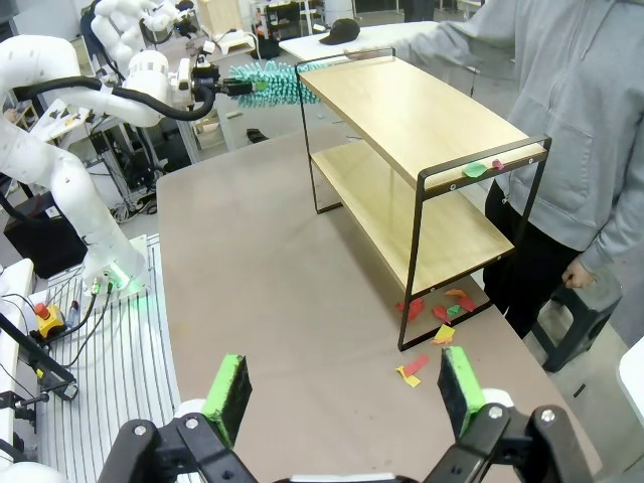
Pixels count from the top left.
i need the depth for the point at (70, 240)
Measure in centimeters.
201.9 cm.
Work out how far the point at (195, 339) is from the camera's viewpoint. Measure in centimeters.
68.2 cm.
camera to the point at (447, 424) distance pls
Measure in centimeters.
47.6 cm.
